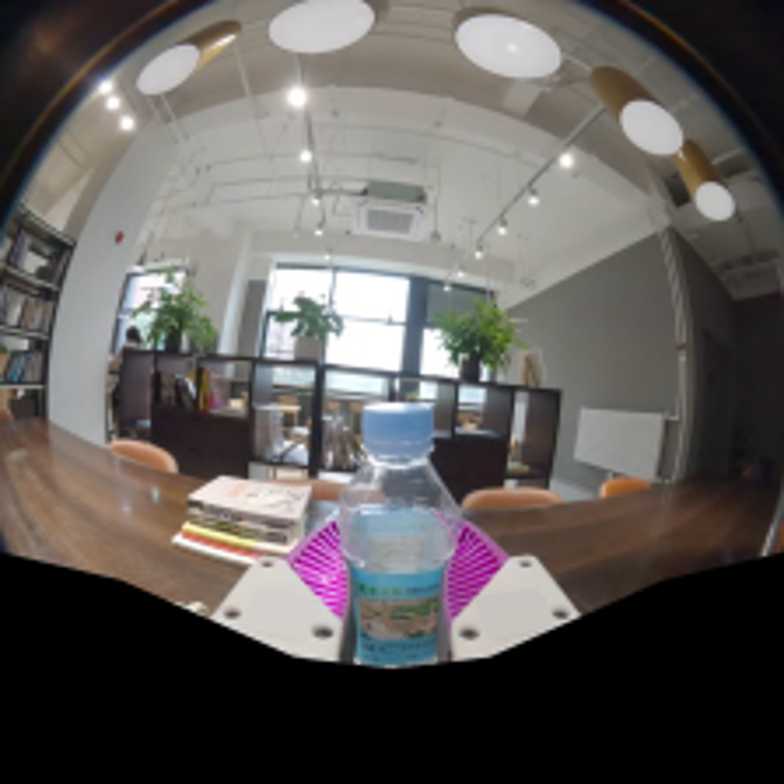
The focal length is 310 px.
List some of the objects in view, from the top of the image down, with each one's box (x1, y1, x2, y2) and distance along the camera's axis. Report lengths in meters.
- ceiling air conditioner: [354, 182, 427, 242], 3.142 m
- green potted plant: [133, 273, 217, 354], 1.539 m
- green potted plant: [276, 294, 343, 360], 1.817 m
- green potted plant: [434, 301, 525, 382], 1.805 m
- whiteboard: [574, 410, 665, 480], 2.746 m
- orange chair: [598, 476, 651, 497], 1.005 m
- book: [189, 476, 312, 528], 0.524 m
- orange chair: [276, 480, 343, 500], 0.870 m
- orange chair: [462, 486, 564, 511], 0.917 m

